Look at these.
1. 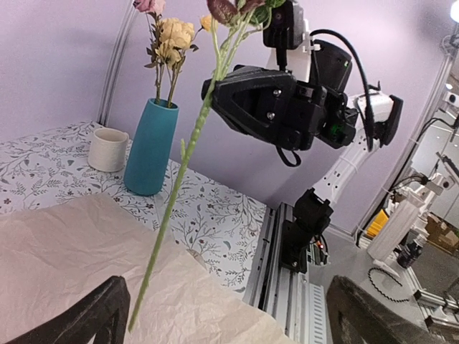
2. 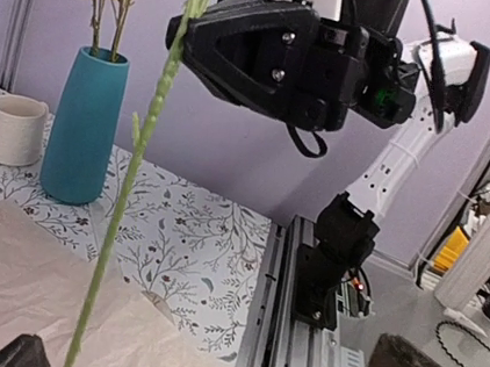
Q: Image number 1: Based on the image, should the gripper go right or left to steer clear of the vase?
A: Right.
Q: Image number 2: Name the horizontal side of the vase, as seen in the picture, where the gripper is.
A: Right.
